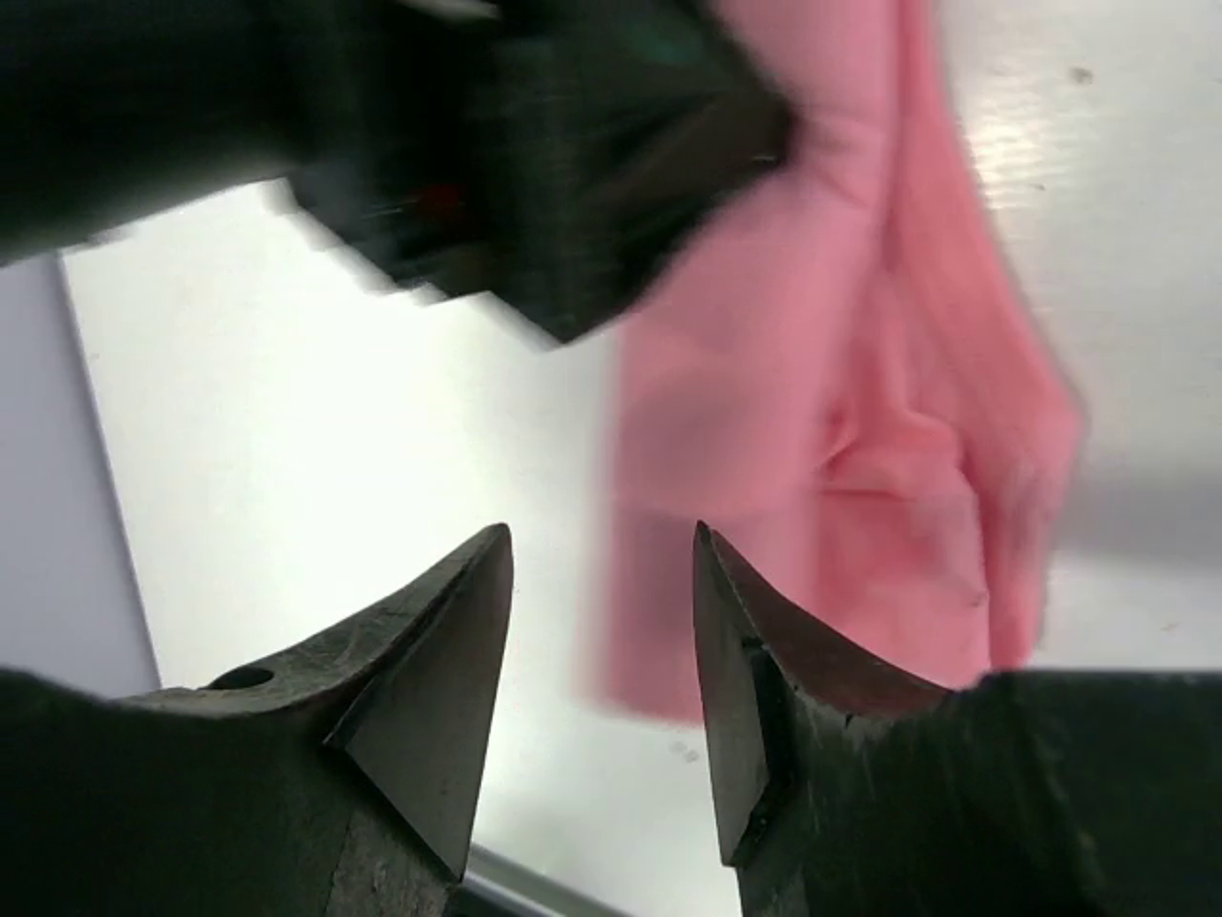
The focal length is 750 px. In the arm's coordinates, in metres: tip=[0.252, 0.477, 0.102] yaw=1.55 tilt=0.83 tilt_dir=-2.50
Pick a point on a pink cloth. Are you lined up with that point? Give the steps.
Pink cloth: pixel (842, 390)
Where the gripper would land, going straight down: (724, 482)
Error right in the image ≈ 0.022 m
Error up in the image ≈ 0.022 m
Image right, in the arm's axes = (cos(yaw), sin(yaw)) = (cos(1.55), sin(1.55)) = (0.021, 1.000)
Image up, in the arm's axes = (-sin(yaw), cos(yaw)) = (-1.000, 0.021)
Move = error right * image right + error up * image up = 0.022 * (0.021, 1.000) + 0.022 * (-1.000, 0.021) = (-0.022, 0.022) m
Goal = tip + move = (0.252, 0.477) + (-0.022, 0.022) = (0.230, 0.499) m
Length of the move = sqrt((-0.022)^2 + 0.022^2) = 0.031 m
Lined up (within 0.02 m)? 0.031 >= 0.02, so no
